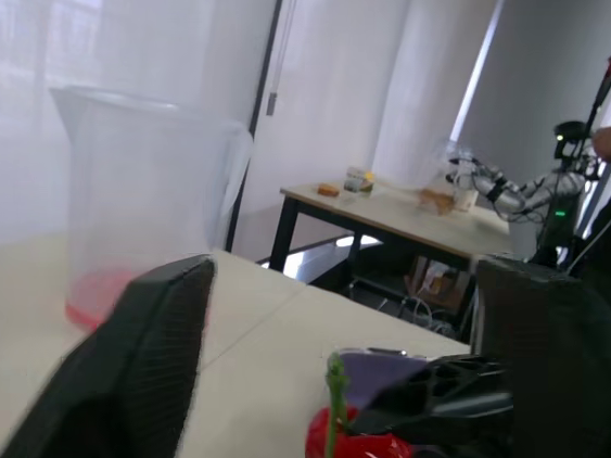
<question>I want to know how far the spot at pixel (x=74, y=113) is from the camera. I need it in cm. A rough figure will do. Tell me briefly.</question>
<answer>The spot at pixel (x=74, y=113) appears at a camera distance of 41 cm.</answer>
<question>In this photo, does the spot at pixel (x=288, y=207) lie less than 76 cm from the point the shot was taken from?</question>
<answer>No</answer>
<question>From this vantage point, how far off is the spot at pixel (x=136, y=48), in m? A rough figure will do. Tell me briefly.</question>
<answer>The camera sees the spot at pixel (x=136, y=48) at a depth of 0.89 m.</answer>
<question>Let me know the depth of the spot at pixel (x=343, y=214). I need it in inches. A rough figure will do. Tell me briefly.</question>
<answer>From the lens, the spot at pixel (x=343, y=214) is about 54 in away.</answer>
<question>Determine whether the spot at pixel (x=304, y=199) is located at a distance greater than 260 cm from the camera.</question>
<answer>No</answer>
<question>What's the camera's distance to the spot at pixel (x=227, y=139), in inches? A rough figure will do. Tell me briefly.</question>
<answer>From where the picture was taken, the spot at pixel (x=227, y=139) is about 19 in away.</answer>
